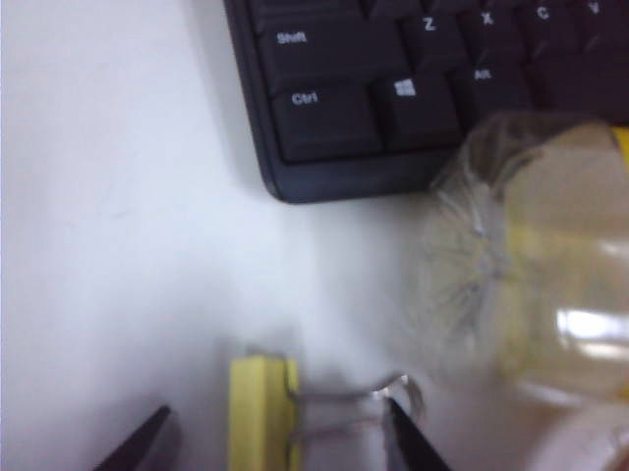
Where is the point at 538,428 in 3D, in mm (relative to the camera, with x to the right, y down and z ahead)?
(57, 51, 119)

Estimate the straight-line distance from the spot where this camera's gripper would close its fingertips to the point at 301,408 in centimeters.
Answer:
1.9

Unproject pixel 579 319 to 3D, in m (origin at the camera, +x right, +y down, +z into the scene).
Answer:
(0.044, 0.014, 0.078)

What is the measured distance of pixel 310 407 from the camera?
113mm

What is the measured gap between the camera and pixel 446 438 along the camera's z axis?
0.115m

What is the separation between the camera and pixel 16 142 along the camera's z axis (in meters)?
0.128

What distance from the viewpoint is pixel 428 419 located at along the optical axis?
0.381 feet

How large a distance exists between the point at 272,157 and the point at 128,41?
7.1cm

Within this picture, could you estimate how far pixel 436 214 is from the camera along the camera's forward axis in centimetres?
11.8

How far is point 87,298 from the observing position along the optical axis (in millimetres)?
116

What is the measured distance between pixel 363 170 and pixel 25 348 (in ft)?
0.316

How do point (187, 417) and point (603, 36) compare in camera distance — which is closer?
point (187, 417)

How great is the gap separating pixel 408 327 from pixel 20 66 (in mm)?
141

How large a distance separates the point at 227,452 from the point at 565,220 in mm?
90

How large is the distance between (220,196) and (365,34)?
62 millimetres

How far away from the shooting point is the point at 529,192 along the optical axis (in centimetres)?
8.3

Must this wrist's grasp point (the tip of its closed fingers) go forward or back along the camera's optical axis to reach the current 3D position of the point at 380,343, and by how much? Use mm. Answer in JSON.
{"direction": "forward", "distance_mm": 27}

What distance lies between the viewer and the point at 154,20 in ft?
0.493

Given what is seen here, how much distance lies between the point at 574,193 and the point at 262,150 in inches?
2.90

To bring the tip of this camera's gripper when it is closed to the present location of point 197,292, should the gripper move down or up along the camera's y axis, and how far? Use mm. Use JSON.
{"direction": "up", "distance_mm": 23}

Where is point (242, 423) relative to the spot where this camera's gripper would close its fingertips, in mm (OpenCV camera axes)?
(-9, 4, 5)

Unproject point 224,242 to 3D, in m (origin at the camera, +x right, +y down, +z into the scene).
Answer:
(-0.028, 0.002, 0.126)

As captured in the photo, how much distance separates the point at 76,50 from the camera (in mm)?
142
